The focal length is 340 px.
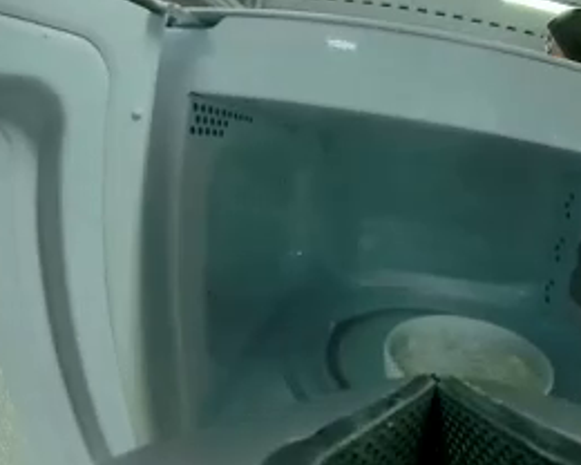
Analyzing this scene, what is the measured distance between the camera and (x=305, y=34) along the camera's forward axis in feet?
0.407

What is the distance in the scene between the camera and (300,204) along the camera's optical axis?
1.224ft

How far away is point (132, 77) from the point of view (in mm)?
125

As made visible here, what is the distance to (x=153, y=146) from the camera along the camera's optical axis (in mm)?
144

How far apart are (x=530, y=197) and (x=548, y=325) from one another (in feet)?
0.497

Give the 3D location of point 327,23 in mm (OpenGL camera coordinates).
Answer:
(9, 80, -120)

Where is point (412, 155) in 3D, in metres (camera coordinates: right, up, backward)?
(0.132, 0.088, -0.356)

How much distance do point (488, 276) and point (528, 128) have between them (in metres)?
0.314

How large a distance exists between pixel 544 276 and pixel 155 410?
394mm

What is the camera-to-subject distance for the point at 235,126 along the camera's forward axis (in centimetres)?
18.5

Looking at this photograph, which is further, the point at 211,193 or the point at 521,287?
the point at 521,287

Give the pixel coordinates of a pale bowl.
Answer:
(472, 354)

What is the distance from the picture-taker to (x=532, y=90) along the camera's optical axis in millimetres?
96

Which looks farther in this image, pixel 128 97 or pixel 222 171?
pixel 222 171

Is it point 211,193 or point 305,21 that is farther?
point 211,193

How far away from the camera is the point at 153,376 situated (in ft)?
0.543

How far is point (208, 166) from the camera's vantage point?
171 millimetres
